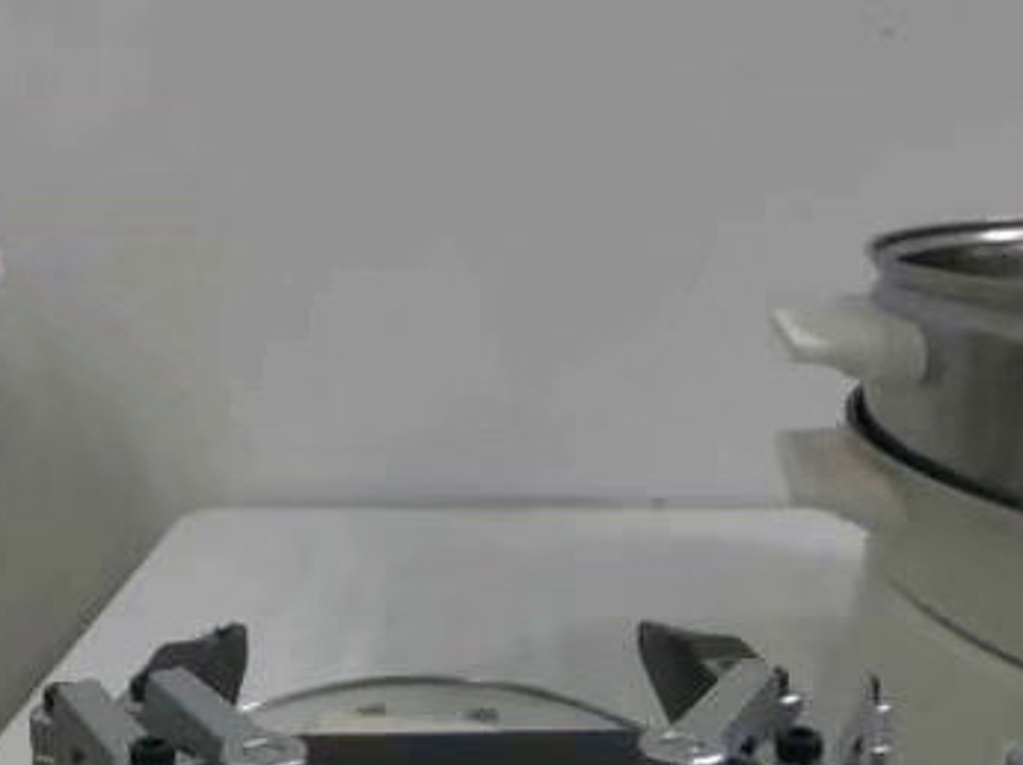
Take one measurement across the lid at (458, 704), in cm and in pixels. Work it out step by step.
True size ≈ 16.5 cm
Edges: (256, 704), (585, 704)
Apparent size = 585 - 256 = 329 px
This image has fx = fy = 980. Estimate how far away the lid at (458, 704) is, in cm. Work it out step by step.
Depth = focal length × true size / apparent size = 980 × 16.5 / 329 = 49.1 cm
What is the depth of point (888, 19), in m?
0.616
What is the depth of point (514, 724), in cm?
46.2
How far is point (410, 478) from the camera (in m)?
0.753
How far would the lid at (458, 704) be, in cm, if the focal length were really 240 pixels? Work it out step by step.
Depth = focal length × true size / apparent size = 240 × 16.5 / 329 = 12.0 cm
